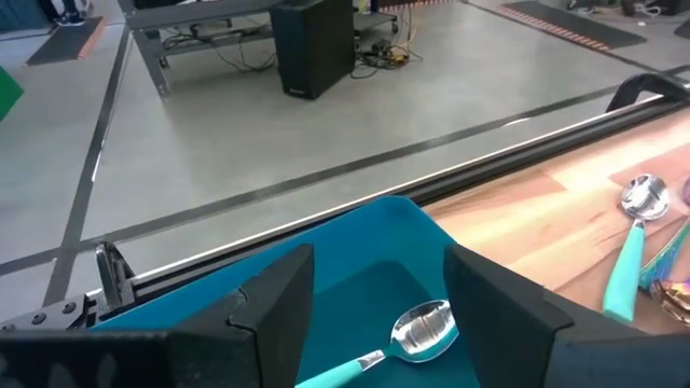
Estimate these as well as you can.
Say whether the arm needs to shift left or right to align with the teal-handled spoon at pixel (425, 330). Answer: Hmm, right.
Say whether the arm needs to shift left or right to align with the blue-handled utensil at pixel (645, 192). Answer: Hmm, right.
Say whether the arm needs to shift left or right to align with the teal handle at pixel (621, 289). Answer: Hmm, right.
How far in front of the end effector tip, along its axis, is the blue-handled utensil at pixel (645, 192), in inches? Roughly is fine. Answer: Looks like 9 in.
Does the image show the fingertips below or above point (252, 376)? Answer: The fingertips appear above point (252, 376) in the image.
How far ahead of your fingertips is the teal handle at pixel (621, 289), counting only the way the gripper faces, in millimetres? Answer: The teal handle at pixel (621, 289) is 137 mm ahead.
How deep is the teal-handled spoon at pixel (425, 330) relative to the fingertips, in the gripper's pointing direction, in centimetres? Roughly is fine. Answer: 11 cm ahead.
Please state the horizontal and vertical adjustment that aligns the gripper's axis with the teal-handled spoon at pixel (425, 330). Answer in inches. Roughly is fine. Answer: To line the gripper up with the teal-handled spoon at pixel (425, 330) in its own frame, it should move 2 in right and 5 in down.
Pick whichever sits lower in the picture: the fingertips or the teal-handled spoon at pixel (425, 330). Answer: In the picture, the teal-handled spoon at pixel (425, 330) appears lower than the fingertips.
